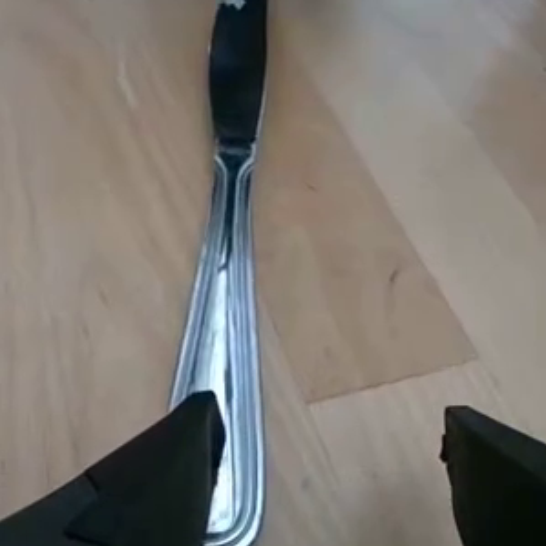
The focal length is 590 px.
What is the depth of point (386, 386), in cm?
13.9
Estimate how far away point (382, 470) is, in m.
0.128
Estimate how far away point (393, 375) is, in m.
0.141
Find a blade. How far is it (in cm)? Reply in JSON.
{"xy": [243, 55], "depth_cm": 18.6}
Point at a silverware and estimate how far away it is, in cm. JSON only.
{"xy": [220, 344], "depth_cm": 13.7}
